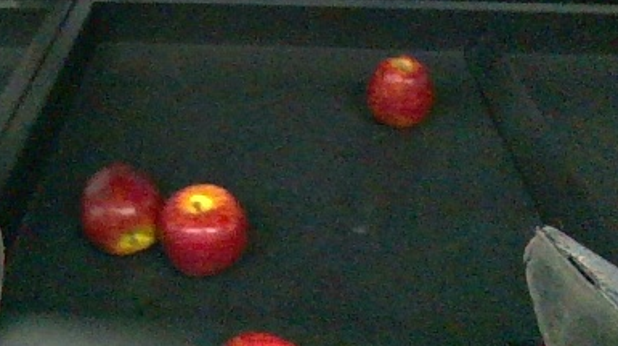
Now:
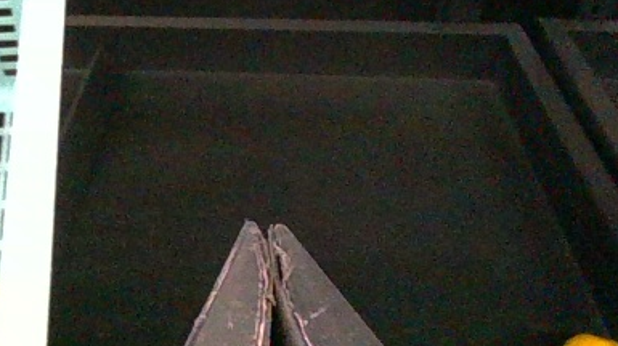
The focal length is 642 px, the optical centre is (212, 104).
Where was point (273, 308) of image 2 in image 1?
on the gripper
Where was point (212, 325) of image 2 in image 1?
on the gripper
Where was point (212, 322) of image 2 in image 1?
on the gripper
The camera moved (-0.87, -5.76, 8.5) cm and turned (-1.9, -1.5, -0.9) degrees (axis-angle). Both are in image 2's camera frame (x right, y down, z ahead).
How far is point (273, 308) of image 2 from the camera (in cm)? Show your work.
In image 1: it moves with the camera, so can't triangulate
Depth ≈ 8.4 cm
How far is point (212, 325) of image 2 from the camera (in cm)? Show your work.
In image 1: it moves with the camera, so can't triangulate
Depth ≈ 7.4 cm
